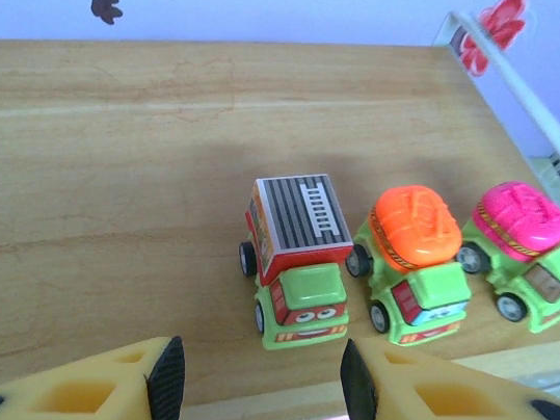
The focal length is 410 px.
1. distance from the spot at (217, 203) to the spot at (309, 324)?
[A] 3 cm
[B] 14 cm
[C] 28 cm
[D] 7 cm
D
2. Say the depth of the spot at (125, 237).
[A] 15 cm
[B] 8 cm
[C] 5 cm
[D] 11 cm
A
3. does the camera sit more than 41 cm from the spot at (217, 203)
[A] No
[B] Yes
A
